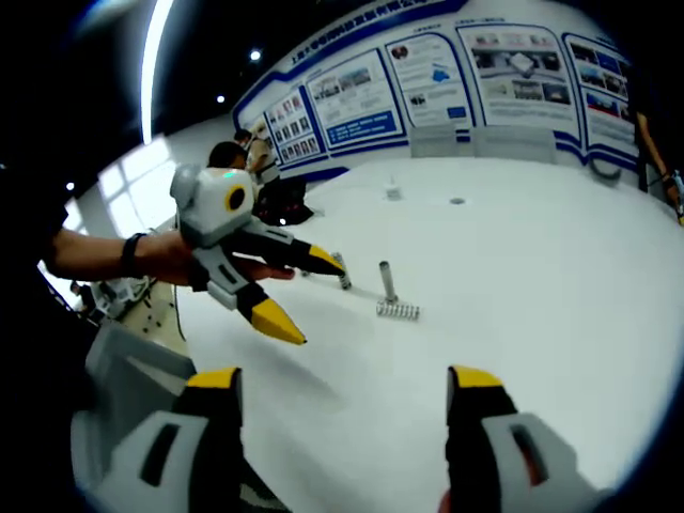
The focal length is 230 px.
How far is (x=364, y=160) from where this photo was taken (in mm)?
2551

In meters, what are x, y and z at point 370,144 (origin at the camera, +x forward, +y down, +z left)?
(2.355, -1.406, -0.290)

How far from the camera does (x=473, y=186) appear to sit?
527mm

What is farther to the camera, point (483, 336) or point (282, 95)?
point (282, 95)

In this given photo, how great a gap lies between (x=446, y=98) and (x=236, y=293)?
2.26 metres

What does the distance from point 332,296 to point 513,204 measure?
0.44 m

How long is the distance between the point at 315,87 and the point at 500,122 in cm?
219.8

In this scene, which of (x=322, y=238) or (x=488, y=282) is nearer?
(x=488, y=282)

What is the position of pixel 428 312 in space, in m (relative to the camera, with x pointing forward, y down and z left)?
(0.246, 0.056, -0.096)

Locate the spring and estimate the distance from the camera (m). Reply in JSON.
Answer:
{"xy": [398, 310], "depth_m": 0.259}

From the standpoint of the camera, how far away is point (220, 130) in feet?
11.56

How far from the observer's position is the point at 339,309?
0.30 metres

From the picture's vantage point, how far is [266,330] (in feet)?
0.56

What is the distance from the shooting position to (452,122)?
1.60 metres

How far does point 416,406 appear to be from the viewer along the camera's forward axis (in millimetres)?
161

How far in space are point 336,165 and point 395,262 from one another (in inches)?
113.21

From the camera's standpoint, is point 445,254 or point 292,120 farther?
point 292,120

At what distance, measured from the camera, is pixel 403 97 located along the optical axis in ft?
5.66

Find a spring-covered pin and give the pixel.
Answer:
[345,280]
